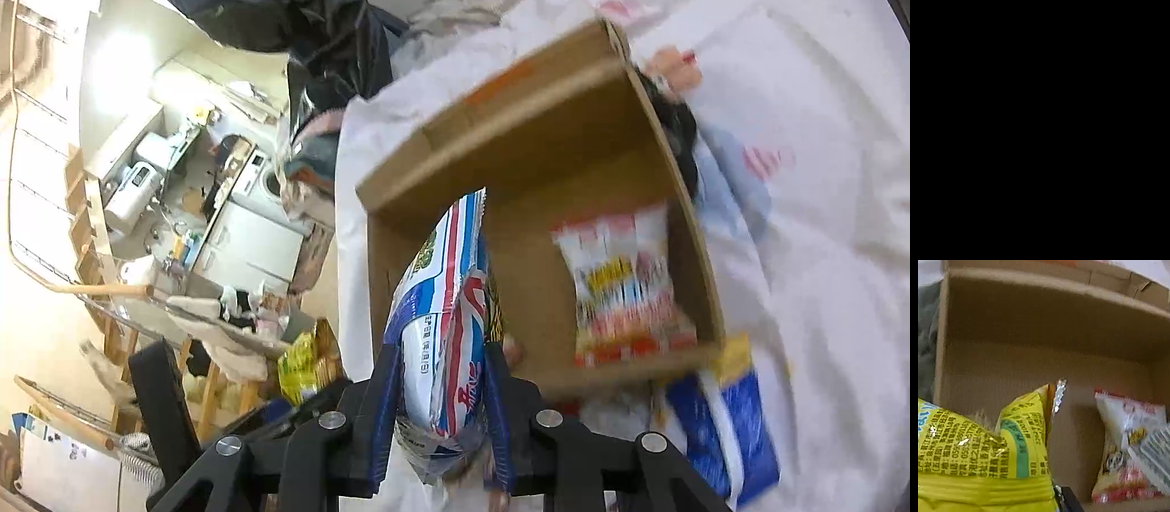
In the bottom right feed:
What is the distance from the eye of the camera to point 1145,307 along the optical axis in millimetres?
284

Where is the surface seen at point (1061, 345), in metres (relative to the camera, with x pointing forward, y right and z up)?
(0.334, 0.021, 0.047)

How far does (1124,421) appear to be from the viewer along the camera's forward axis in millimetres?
293

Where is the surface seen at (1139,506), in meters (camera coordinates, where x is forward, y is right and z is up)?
(0.220, 0.084, -0.095)

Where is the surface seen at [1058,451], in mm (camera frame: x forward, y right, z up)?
(299, 16, -67)

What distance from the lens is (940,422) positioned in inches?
3.46

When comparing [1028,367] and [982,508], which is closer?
[982,508]

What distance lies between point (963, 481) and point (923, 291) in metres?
0.33

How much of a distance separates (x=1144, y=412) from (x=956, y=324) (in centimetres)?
21.7

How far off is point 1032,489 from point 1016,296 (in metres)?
0.20

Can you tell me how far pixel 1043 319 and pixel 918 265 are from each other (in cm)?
28.2

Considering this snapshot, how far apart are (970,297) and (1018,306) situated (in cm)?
4.5

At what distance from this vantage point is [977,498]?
0.253ft

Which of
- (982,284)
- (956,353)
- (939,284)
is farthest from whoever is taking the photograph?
(939,284)

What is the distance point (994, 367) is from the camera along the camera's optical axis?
12.16 inches

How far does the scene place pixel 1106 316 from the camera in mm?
285

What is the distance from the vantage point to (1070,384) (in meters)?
0.33

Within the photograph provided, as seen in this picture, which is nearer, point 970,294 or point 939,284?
point 970,294

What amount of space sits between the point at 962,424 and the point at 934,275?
41.6 cm

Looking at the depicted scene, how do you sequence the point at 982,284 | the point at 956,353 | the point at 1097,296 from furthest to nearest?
the point at 956,353, the point at 1097,296, the point at 982,284

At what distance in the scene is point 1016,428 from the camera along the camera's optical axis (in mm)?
93

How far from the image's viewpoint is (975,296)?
0.24 m

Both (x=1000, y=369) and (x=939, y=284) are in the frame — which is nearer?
(x=1000, y=369)
